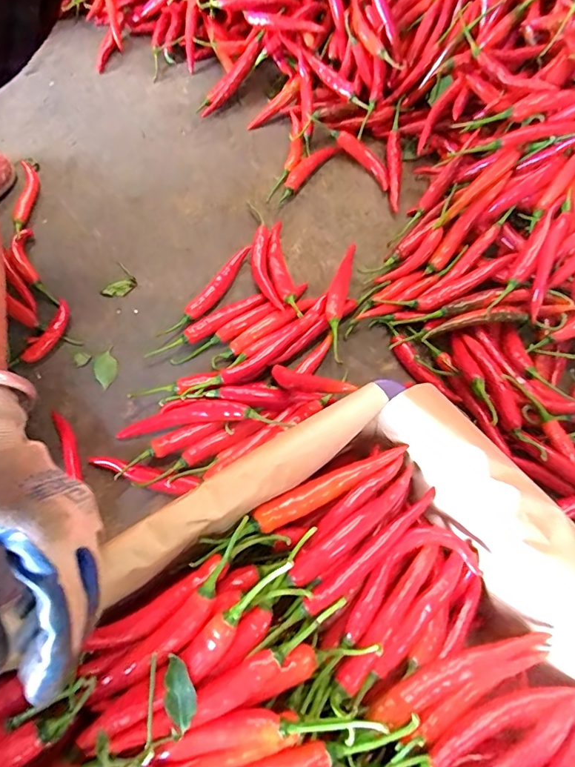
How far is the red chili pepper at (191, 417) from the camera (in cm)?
42.9
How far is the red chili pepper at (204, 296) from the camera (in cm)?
50.8
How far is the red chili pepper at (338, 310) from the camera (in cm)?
50.1
